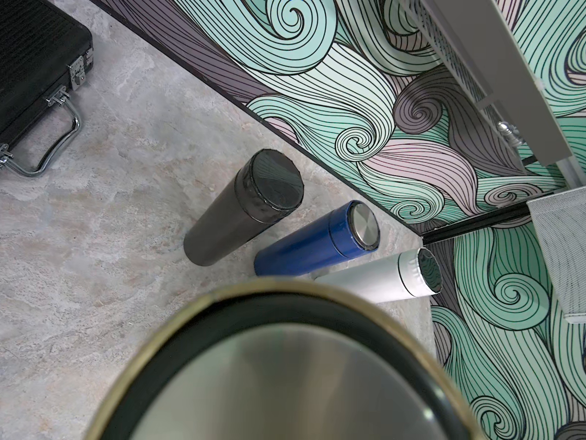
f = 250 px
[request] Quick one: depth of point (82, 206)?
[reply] Its depth is about 12 inches.
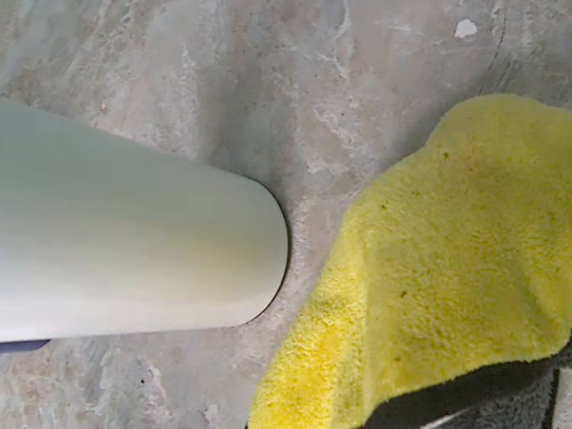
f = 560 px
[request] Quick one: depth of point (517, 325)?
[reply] Its depth is about 6 inches.
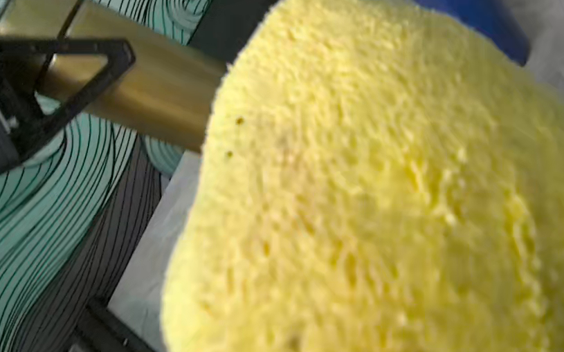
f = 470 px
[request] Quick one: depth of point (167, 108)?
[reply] Its depth is about 13 inches.
